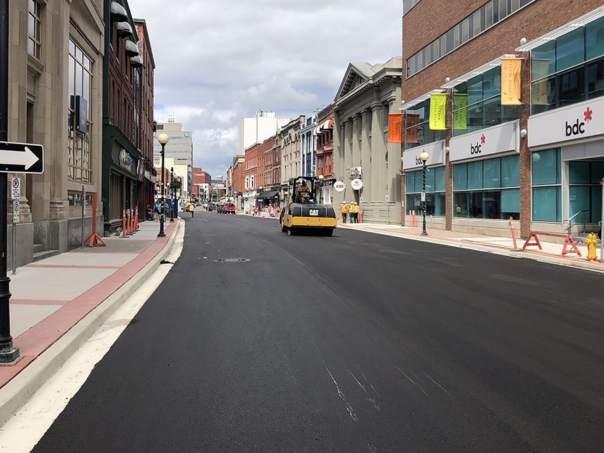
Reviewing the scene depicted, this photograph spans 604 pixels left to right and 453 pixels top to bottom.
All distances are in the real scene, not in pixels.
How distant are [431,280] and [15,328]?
8393 millimetres

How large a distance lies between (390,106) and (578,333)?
40478 millimetres

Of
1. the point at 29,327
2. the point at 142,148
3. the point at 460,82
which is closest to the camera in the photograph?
the point at 29,327

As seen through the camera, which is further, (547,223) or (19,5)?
(547,223)

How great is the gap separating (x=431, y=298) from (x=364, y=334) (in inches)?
122

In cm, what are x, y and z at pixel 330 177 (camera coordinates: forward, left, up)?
(6340, -313, 542)

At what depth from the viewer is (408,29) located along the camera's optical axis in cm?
4094

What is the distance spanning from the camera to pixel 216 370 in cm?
558

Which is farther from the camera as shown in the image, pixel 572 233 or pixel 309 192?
pixel 309 192

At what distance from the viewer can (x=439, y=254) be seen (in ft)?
63.9

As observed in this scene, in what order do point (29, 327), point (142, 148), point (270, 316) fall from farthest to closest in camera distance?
point (142, 148) → point (270, 316) → point (29, 327)

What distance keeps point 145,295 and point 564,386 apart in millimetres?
7031

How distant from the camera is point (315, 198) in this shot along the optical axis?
32362 millimetres

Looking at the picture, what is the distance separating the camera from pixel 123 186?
32945 mm

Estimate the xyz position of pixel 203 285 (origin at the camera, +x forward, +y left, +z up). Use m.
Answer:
(11.26, 1.96, -1.18)

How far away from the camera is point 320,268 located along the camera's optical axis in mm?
14331

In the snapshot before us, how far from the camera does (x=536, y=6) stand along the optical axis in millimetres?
25158

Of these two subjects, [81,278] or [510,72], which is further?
[510,72]

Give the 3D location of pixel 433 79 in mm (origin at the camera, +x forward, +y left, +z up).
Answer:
(36343, -8232, 9248)

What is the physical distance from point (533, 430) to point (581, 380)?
61.7 inches

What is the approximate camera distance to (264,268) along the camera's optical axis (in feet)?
46.9

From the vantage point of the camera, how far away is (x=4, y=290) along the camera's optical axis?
5.17 meters

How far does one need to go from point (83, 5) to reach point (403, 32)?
92.3 ft
